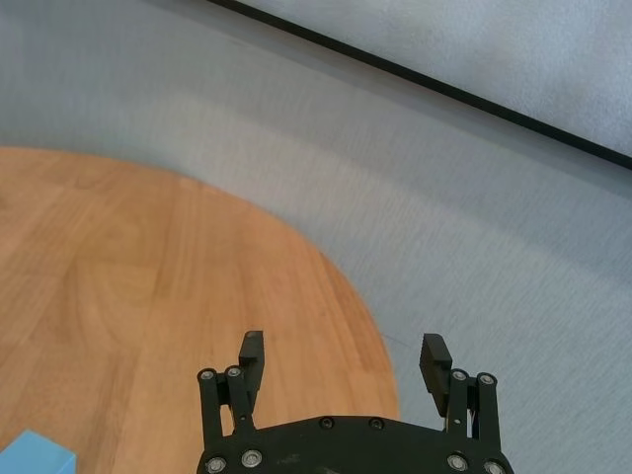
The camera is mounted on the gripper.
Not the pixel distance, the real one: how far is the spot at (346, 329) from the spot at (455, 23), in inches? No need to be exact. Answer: approx 14 inches
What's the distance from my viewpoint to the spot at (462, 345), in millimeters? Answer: It's about 584 millimeters away.
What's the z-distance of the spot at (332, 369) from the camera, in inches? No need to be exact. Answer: The depth is 14 inches.
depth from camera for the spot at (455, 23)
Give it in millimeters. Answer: Close to 411 millimeters.
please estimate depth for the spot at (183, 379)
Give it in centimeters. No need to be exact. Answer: Looks like 29 centimeters.
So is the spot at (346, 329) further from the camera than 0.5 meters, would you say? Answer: no
